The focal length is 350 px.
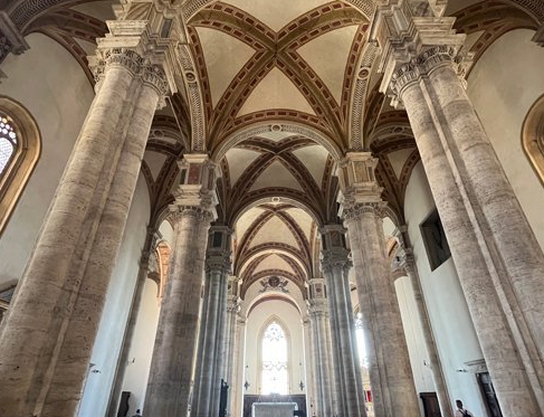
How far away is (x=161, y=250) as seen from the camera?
63.6ft

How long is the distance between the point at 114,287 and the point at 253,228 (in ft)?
33.0

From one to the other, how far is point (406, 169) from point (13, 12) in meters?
14.3

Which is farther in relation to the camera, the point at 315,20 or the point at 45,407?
the point at 315,20

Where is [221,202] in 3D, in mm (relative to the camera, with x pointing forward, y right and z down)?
(16357, -2367, -250)

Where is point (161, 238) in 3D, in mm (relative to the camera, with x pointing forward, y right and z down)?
(16635, -5302, 1463)

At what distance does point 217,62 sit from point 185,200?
4.81 m

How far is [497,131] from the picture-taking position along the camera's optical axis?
983 centimetres

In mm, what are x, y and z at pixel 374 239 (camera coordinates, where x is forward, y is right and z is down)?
(9825, 2946, 903)

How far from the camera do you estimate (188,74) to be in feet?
37.0

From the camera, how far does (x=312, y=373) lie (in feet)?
77.4

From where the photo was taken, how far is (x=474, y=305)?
431 cm

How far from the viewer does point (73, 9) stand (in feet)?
31.5

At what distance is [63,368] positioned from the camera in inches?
149

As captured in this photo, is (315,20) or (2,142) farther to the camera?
(315,20)

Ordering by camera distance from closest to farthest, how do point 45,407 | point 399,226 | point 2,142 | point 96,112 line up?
1. point 45,407
2. point 96,112
3. point 2,142
4. point 399,226

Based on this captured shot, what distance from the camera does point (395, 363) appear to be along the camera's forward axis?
8.19m

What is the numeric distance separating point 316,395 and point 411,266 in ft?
34.4

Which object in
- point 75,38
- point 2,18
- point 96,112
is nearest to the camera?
point 96,112

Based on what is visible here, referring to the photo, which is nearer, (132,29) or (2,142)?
(132,29)

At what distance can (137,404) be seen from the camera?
17.0 meters

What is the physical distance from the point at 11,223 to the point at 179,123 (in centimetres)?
570

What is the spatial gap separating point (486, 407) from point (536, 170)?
7530 mm
